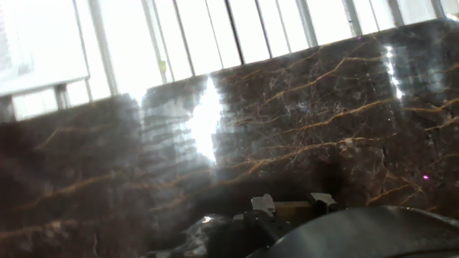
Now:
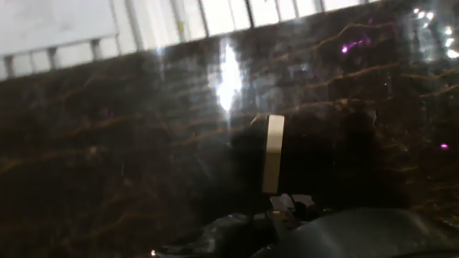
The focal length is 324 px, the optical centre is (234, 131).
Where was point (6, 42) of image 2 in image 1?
out of view
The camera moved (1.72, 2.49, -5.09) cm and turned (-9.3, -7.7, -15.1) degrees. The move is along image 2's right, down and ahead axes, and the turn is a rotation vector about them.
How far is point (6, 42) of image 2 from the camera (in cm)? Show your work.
In image 1: out of view, so can't triangulate
Depth by eye ≈ 27.8 cm
